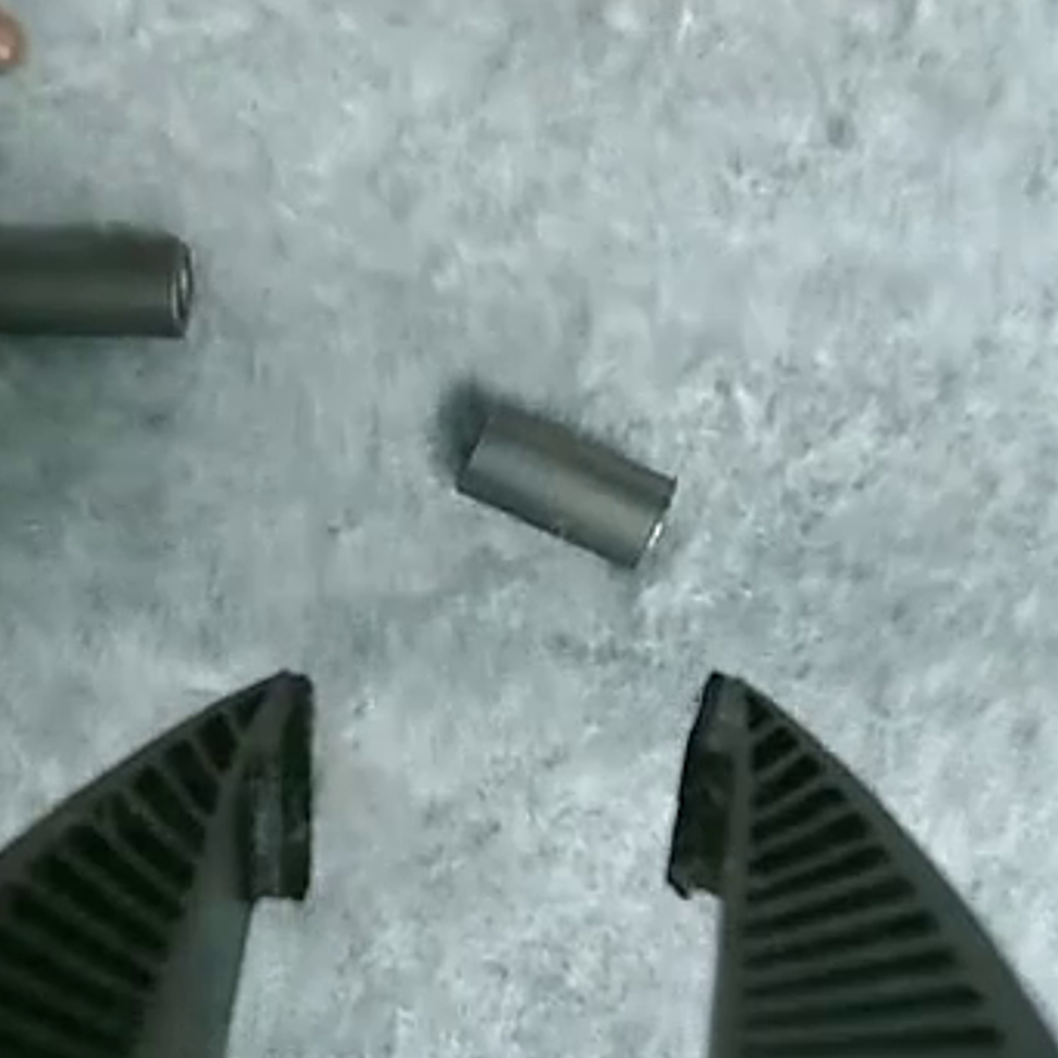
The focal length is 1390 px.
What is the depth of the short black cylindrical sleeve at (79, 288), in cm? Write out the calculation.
Physical size ≈ 1.9 cm
Edge pixels: (79, 337), (81, 228)
Apparent size = √((81 - 79)² + (337 - 228)²) = 109 px
Depth = focal length × physical size / apparent size = 1390 × 1.9 / 109 = 24.2 cm
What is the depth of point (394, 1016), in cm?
22.7
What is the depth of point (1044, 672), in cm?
24.0
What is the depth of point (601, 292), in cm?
25.3
